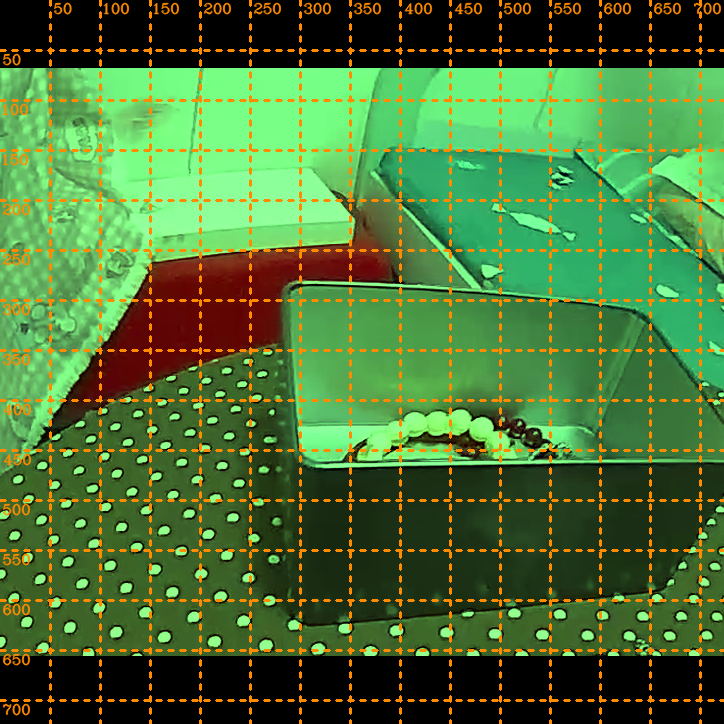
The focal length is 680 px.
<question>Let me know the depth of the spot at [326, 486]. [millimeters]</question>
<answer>169</answer>
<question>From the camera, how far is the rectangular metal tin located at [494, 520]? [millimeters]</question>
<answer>186</answer>
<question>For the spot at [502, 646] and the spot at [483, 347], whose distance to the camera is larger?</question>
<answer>spot at [483, 347]</answer>
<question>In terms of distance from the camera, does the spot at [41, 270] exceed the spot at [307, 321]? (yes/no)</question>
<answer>yes</answer>
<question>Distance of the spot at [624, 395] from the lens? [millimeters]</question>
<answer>272</answer>
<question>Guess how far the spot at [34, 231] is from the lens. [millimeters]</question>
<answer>966</answer>
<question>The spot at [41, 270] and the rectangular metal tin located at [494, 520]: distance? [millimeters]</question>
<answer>997</answer>
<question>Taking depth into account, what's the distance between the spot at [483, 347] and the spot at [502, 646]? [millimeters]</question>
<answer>117</answer>
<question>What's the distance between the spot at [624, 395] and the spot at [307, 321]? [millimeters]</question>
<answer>135</answer>
